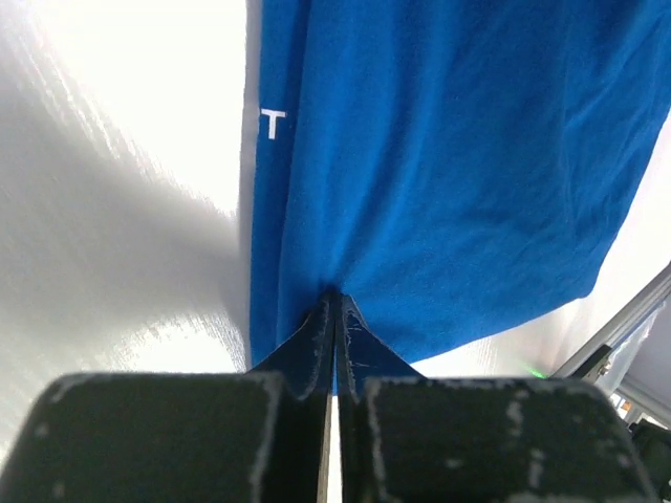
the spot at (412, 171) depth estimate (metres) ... 0.14
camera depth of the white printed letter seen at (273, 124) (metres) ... 0.10
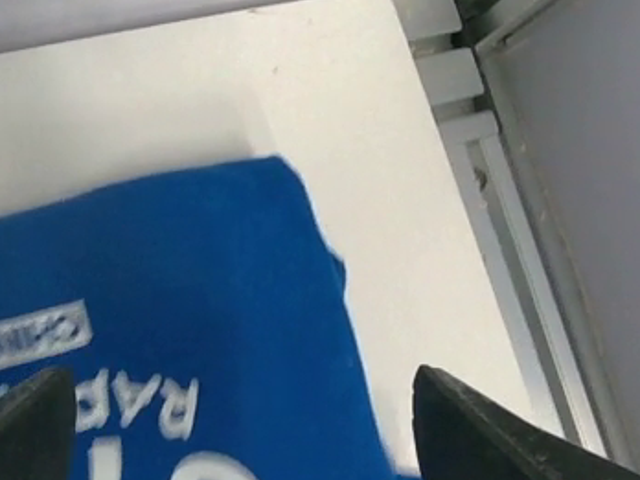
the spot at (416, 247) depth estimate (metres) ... 0.28
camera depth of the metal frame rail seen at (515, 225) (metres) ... 0.32
